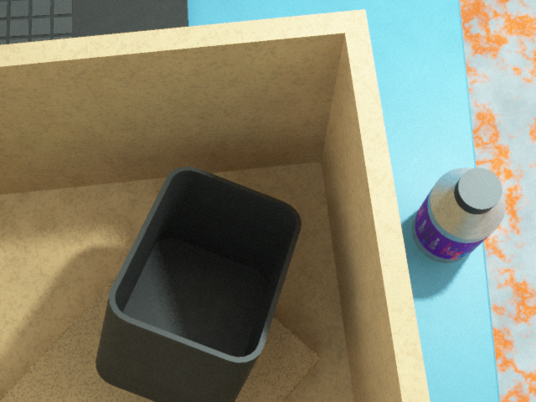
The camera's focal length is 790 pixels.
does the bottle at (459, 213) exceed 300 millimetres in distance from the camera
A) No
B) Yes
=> B)
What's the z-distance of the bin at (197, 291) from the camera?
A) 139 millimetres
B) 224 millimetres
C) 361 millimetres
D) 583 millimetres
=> D)
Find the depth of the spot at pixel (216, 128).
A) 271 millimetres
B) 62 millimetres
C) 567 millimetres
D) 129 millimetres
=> C)
